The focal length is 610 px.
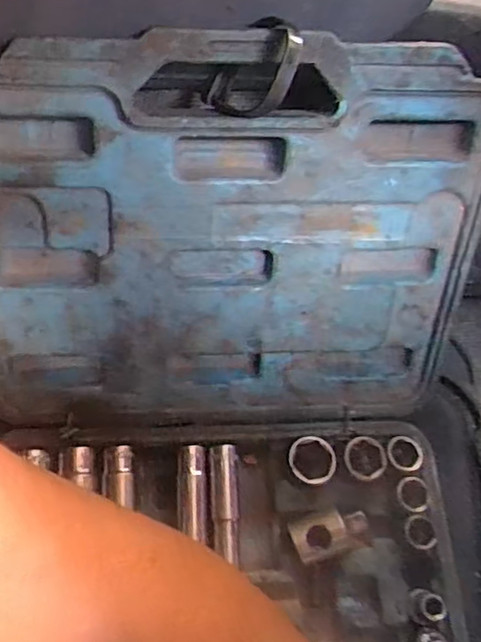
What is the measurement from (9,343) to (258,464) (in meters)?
0.150

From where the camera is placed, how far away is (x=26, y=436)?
1.044 ft

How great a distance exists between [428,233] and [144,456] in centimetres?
19.0

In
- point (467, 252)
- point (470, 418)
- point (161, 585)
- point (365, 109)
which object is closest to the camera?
point (161, 585)

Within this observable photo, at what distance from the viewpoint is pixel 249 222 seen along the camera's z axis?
29.2cm

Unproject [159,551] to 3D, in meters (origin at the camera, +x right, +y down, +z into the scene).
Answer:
(-0.028, 0.078, 0.204)

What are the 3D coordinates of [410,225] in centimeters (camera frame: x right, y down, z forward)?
(8.1, -4.6, 30.7)

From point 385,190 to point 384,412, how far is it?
12.7 centimetres

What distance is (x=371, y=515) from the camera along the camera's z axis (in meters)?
0.337

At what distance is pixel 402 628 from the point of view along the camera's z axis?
0.320m

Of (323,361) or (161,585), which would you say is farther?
(323,361)

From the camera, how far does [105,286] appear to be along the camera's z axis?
0.965ft

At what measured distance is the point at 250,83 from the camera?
272 millimetres

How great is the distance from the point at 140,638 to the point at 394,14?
26.4 centimetres

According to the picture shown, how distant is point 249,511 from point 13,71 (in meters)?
0.245

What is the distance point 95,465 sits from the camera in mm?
322

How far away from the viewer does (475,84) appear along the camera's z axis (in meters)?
0.271

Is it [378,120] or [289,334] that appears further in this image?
[289,334]

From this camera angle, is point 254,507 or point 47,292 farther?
point 254,507

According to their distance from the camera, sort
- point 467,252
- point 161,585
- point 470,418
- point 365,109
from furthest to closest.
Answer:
1. point 470,418
2. point 467,252
3. point 365,109
4. point 161,585

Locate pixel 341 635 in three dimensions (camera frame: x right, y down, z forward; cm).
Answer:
(5.1, 16.3, 32.0)

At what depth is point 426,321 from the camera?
339 millimetres

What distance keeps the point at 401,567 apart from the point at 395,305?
0.453ft
